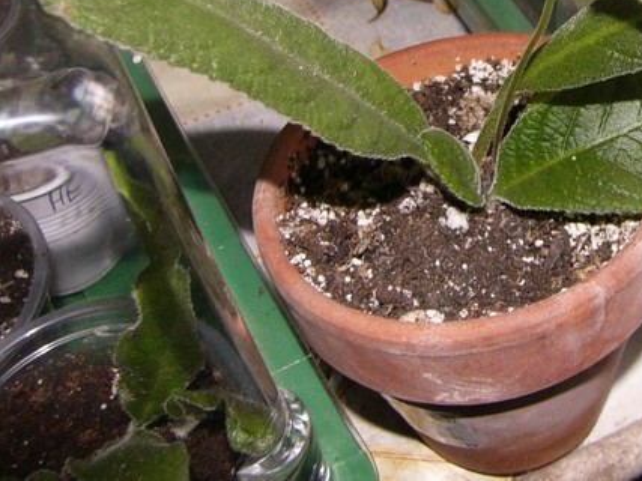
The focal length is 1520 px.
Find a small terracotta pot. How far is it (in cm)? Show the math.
Pixel: (484, 358)
Endpoints: (262, 172), (599, 412)
Size in pixels = sqrt((599 - 262)^2 + (412 - 172)^2) = 414 px
True size: about 9.0 cm
Distance = focal length * true size / size in pixels = 1520 * 9.0 / 414 = 33.0 cm
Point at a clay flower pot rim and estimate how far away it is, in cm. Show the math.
Pixel: (469, 326)
Endpoints: (256, 218), (635, 278)
Size in pixels = sqrt((635 - 256)^2 + (278 - 218)^2) = 384 px
True size: about 8.1 cm
Distance = focal length * true size / size in pixels = 1520 * 8.1 / 384 = 32.1 cm
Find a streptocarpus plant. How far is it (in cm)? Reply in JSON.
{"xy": [591, 74], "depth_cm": 31.8}
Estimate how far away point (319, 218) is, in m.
0.356
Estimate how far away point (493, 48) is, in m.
0.388
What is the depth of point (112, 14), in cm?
26.6
